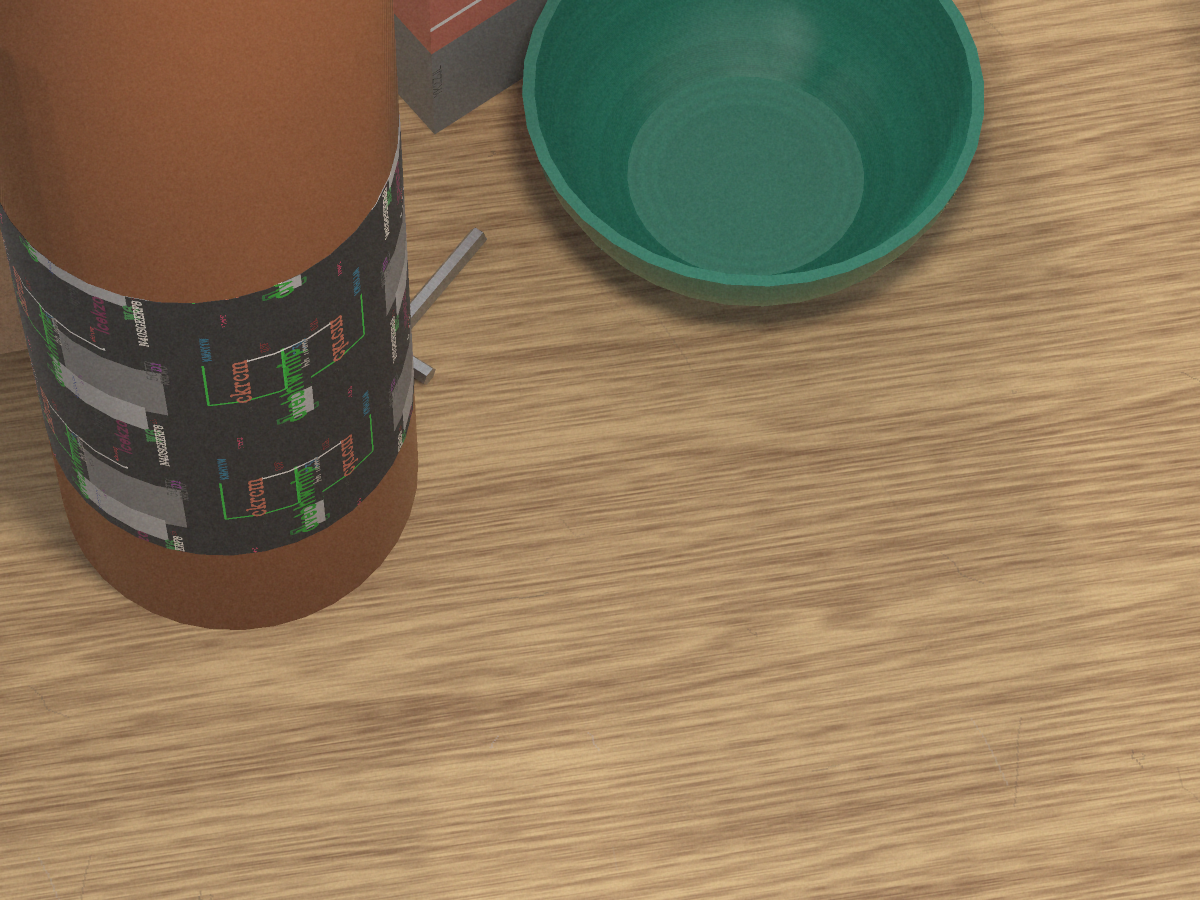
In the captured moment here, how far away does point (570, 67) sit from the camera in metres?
0.99

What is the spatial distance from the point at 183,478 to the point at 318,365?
1.95 inches

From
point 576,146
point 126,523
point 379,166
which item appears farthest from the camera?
point 576,146

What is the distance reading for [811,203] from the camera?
3.288 ft

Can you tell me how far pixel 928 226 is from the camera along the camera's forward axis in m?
0.96

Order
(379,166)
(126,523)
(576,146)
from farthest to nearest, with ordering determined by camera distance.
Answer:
1. (576,146)
2. (126,523)
3. (379,166)

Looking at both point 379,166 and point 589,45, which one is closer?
point 379,166

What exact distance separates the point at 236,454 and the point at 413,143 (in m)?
0.17

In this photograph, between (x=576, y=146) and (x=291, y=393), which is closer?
(x=291, y=393)

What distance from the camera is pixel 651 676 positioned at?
942mm

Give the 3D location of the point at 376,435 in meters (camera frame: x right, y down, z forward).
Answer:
(-0.051, -0.003, 0.901)

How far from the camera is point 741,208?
3.284 feet

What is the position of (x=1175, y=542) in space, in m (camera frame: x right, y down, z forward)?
(0.141, 0.023, 0.962)

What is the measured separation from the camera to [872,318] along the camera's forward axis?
991 mm

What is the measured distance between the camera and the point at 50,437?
0.92 metres

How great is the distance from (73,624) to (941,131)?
0.25 metres

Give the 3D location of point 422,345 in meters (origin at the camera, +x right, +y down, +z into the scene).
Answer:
(-0.045, -0.026, 0.985)

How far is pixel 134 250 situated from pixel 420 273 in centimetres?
20.8

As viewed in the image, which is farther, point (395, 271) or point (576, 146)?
point (576, 146)

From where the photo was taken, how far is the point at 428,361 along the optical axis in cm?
98.3

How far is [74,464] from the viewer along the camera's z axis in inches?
35.60

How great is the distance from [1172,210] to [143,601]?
0.926 ft

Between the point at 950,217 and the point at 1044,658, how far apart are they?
12.6 cm
